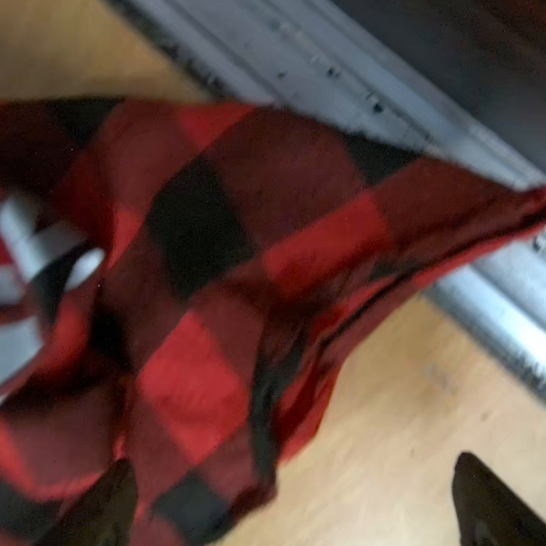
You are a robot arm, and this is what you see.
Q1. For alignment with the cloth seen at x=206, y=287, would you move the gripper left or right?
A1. left

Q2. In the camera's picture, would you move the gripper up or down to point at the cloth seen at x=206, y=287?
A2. up

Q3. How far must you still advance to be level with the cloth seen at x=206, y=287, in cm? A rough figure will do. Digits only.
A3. 4

